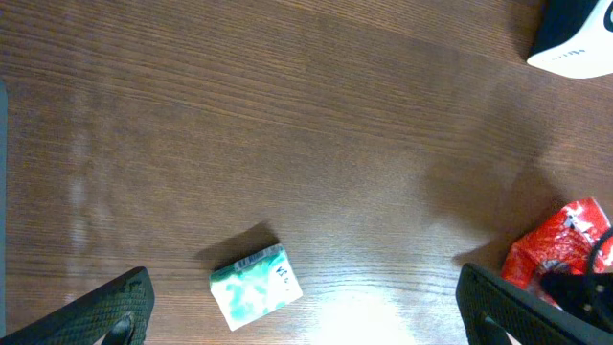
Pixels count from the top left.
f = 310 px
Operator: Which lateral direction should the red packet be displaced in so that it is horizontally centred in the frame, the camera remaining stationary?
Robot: left
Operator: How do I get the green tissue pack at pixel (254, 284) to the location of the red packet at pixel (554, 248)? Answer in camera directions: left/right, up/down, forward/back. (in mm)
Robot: 330 right; 15 up; 68 forward
